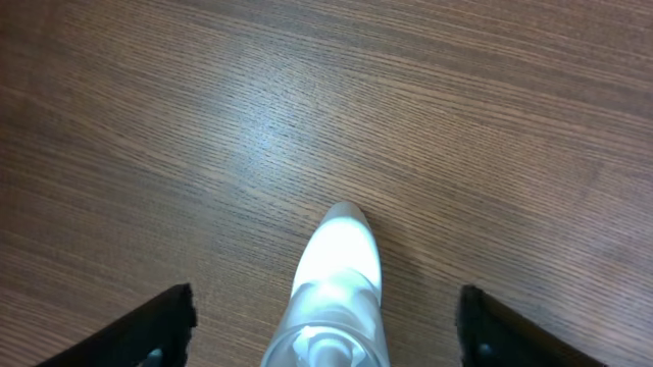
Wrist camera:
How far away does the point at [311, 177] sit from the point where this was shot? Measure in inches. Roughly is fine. Roughly 9 inches from the viewpoint.
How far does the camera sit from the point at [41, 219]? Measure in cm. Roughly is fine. 23 centimeters, roughly.
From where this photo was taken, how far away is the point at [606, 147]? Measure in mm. The point at [606, 147] sits about 201 millimeters away.
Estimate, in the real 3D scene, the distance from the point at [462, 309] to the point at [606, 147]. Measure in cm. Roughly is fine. My estimate is 18 centimeters.
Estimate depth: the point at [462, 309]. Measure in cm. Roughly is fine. Roughly 9 centimeters from the viewpoint.
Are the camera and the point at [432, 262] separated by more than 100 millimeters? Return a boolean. True
